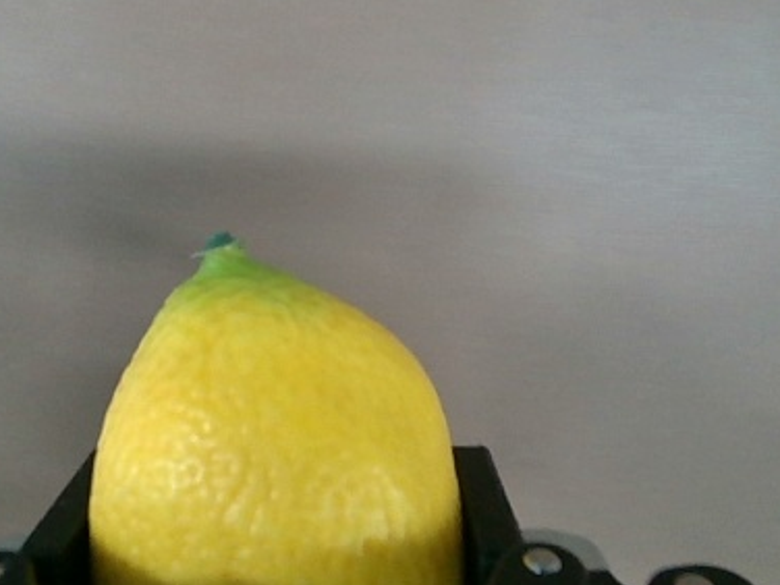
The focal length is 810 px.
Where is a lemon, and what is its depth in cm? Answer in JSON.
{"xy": [276, 532], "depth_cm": 11.2}
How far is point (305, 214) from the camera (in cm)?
26.0
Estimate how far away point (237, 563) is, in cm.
11.1
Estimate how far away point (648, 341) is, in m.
0.248
